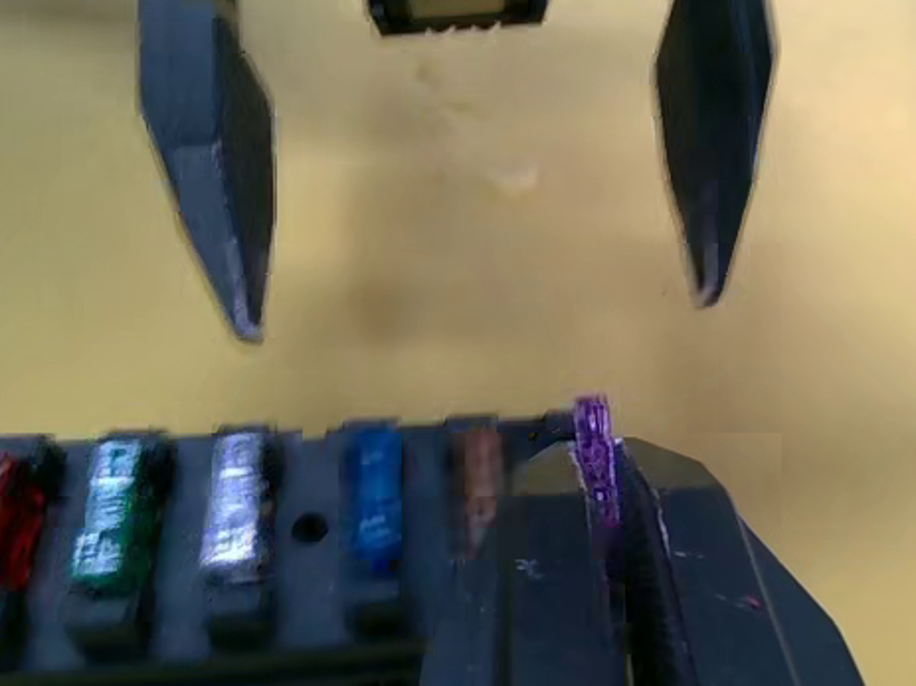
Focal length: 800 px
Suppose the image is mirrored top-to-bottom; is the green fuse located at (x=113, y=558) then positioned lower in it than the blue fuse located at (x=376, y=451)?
no
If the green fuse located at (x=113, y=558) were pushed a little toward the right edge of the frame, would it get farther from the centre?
no
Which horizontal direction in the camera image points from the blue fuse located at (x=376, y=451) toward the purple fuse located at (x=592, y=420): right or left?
right
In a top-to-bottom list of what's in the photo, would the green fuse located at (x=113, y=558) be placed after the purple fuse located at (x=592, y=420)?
yes
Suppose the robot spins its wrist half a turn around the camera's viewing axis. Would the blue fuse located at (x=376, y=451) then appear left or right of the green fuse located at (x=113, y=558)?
left
